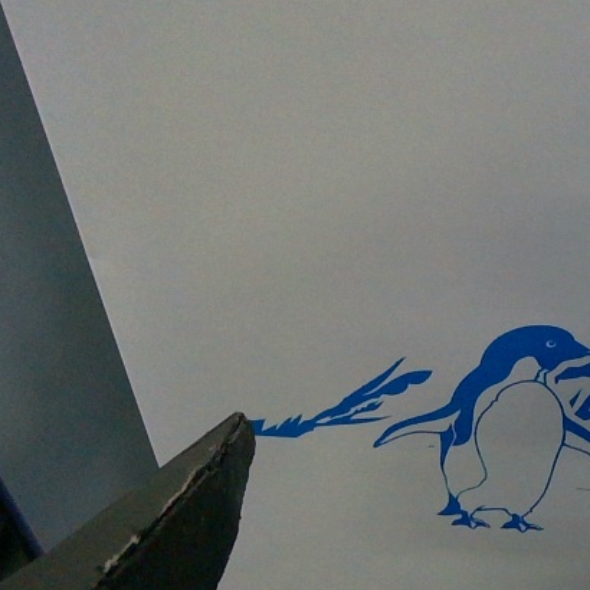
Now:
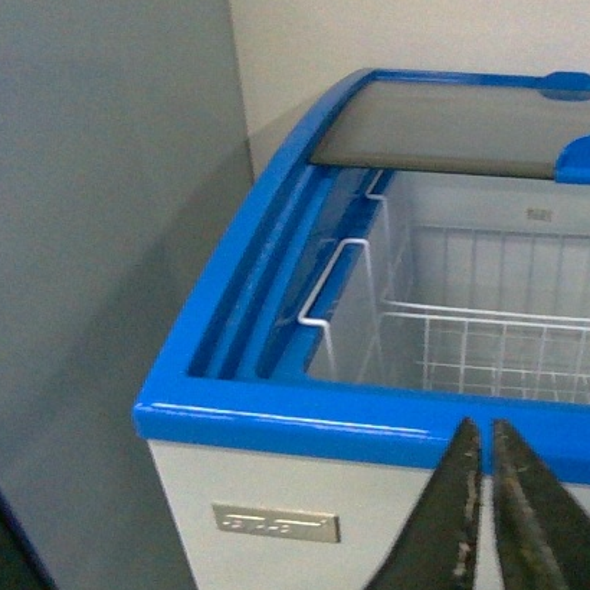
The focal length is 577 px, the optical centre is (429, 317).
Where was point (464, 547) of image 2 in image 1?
on the gripper
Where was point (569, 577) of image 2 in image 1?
on the gripper
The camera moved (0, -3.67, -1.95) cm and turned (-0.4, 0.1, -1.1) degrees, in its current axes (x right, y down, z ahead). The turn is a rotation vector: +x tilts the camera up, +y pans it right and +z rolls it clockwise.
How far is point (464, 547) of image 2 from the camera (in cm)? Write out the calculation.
In image 1: it moves with the camera, so can't triangulate
Estimated depth ~ 6.9 cm
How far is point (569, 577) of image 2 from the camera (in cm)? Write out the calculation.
In image 1: it moves with the camera, so can't triangulate
Estimated depth ~ 6.5 cm
